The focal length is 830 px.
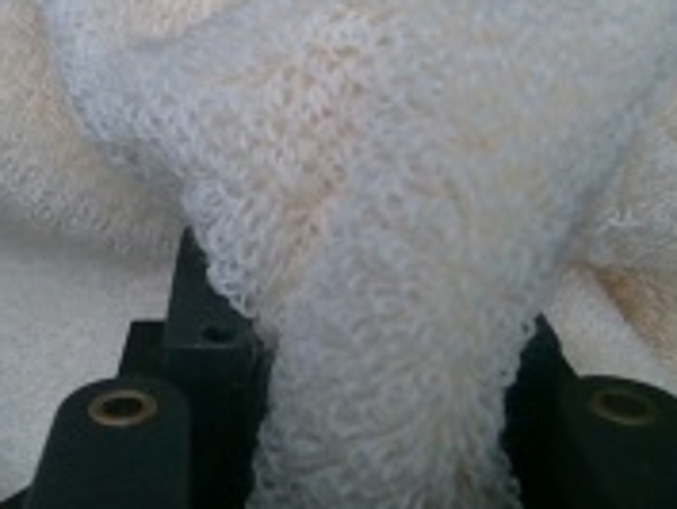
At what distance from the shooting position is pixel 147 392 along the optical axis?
7.5 centimetres

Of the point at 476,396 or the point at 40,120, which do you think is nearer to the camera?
the point at 476,396

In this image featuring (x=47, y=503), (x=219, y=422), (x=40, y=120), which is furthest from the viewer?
(x=40, y=120)

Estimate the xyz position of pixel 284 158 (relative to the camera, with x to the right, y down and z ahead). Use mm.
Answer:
(-6, -10, 83)

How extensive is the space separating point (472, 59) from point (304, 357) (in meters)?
0.032

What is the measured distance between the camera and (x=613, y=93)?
0.083 m

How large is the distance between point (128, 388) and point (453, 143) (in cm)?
3.8

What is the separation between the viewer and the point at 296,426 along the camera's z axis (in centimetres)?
7.9

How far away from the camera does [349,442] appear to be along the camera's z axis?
0.077m

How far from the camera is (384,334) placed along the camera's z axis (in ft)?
0.255

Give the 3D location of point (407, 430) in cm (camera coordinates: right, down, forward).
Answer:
(0.6, 1.6, 7.7)

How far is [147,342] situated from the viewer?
8.9cm

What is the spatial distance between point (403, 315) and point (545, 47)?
0.029m

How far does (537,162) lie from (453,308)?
0.016 metres

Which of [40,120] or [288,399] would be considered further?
[40,120]

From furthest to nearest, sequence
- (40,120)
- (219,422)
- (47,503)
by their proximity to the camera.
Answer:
(40,120), (219,422), (47,503)

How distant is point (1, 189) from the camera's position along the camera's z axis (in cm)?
10.9

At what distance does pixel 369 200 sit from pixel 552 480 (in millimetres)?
30

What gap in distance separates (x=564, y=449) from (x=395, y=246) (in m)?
0.023

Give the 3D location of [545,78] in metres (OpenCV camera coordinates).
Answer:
(0.019, -0.017, 0.081)

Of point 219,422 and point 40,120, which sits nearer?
point 219,422

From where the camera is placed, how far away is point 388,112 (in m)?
0.080

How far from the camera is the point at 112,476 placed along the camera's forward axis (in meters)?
0.064
